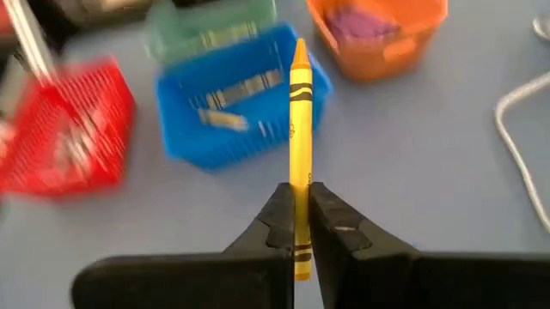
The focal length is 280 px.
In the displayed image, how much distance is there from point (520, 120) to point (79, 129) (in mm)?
465

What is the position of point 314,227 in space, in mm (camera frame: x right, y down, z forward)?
(13, 24, 92)

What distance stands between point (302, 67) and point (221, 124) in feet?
0.691

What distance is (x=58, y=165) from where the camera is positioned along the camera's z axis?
1.033 ft

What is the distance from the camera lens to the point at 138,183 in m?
0.292

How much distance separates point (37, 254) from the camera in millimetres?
273

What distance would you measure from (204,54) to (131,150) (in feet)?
0.454

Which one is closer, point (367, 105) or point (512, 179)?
point (512, 179)

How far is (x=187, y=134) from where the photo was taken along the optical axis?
0.285m

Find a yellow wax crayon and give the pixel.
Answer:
(299,112)

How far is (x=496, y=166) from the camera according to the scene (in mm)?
228

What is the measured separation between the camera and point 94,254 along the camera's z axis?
0.260 metres

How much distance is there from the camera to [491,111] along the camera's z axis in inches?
10.01

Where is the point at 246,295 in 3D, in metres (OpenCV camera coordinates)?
(-0.003, 0.018, 0.036)

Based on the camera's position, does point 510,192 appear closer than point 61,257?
Yes

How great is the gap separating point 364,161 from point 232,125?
0.457 feet

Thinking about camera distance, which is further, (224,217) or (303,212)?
(224,217)

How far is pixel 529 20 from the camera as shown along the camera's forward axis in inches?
11.76
